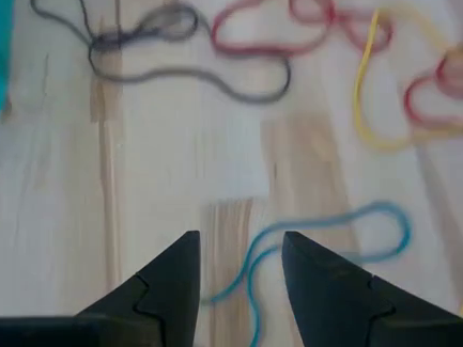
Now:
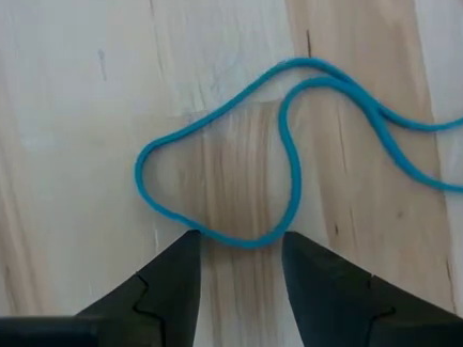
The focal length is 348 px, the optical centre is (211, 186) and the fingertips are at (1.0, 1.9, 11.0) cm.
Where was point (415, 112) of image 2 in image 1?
[338, 210]
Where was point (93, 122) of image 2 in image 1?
[164, 205]
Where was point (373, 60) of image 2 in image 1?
[313, 181]
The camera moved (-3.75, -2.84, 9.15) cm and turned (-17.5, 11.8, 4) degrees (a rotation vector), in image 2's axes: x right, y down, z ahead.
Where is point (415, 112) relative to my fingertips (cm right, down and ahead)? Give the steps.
Match in image 1: (338, 210)
Lens distortion: small
Corrected for the turn = (338, 210) rotated by (17.5, -11.8, -4) degrees = (261, 97)
Parallax in x = 261 - 415 = -154 px
Pixels from centre = 261 - 211 = 50 px
Depth = (focal length * move right - pixels from centre * move ahead) / parallax = (348 * (-3.75) - 50 * 9.15) / (-154) = (-1305 - 457.5) / (-154) = -1762.5 / (-154) = 11.4 cm
Right of the camera = (x - centre x) * depth / focal length = (415 - 211) * 11.4 / 348 = 6.7 cm
Down from the camera = (y - centre y) * depth / focal length = (112 - 186) * 11.4 / 348 = -2.4 cm
From the fingertips = (right, down, depth) - fingertips = (6.7, -2.4, 11.4) - (1.0, 1.9, 11.0) = (5.7, -4.3, 0.4) cm
Would closing now pinch that exact spot? no
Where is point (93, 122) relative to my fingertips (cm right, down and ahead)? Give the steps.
Match in image 1: (164, 205)
Lens distortion: small, but the point shifts too little to triangulate reliably
Depth by eye ≈ 10.2 cm
Right of the camera = (x - centre x) * depth / focal length = (93 - 211) * 10.2 / 348 = -3.5 cm
Down from the camera = (y - centre y) * depth / focal length = (122 - 186) * 10.2 / 348 = -1.9 cm
From the fingertips = (right, down, depth) - fingertips = (-3.5, -1.9, 10.2) - (1.0, 1.9, 11.0) = (-4.5, -3.8, -0.8) cm
Would closing now pinch that exact spot? no
